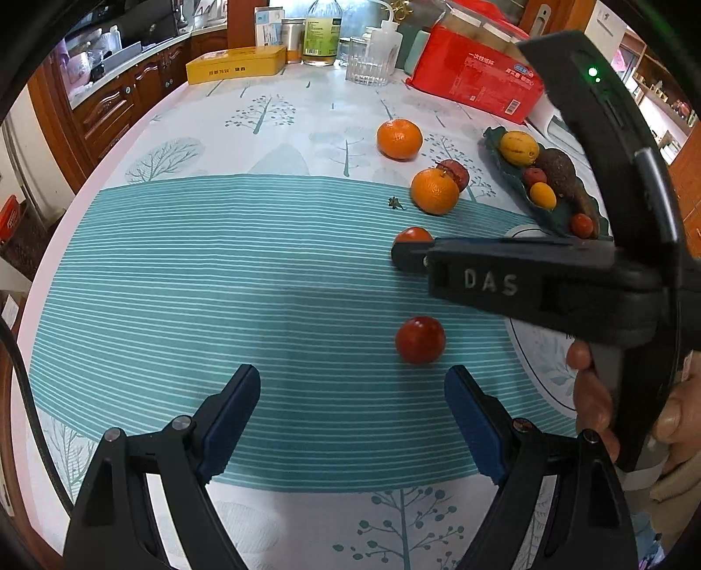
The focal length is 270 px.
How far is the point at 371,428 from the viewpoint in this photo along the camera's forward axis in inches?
5.27

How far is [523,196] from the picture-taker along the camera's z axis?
0.236m

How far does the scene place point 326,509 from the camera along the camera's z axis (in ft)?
0.358

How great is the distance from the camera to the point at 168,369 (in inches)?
5.09

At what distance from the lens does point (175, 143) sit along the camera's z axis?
22.4cm

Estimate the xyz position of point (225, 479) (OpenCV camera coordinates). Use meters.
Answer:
(-0.065, 0.097, 0.108)

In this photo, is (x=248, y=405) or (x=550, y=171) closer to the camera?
(x=248, y=405)

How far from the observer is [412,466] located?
0.413 ft

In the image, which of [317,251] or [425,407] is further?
[317,251]

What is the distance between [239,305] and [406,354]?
102 mm

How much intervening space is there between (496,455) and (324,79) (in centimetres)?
51.4

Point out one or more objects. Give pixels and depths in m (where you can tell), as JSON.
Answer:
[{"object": "yellow box", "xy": [236, 64]}, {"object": "white appliance", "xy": [547, 125], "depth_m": 0.393}, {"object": "red box", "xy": [476, 81], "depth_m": 0.336}, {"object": "glass", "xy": [367, 66]}]

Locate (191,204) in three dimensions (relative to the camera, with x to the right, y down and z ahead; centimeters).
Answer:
(-13.0, -7.6, 18.6)

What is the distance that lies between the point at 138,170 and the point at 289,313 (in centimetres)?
24.4

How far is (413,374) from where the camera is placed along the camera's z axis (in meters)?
0.151

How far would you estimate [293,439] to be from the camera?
125 mm

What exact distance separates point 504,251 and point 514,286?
0.011m

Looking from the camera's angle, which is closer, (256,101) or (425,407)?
(425,407)
